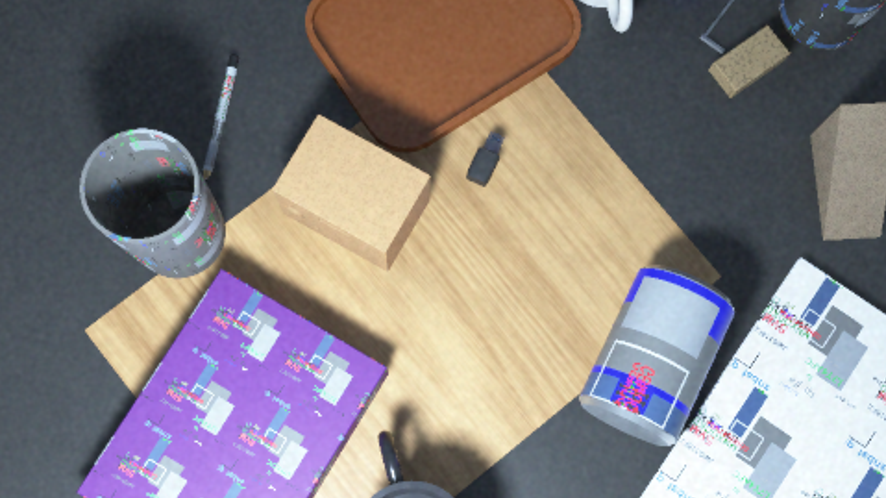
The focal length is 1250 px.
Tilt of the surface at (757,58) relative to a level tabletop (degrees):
1
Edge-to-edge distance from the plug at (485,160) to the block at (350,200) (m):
0.03
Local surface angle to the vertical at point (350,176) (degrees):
90
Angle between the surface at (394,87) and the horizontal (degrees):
0
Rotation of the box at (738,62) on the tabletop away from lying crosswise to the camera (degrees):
36
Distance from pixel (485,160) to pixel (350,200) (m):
0.12
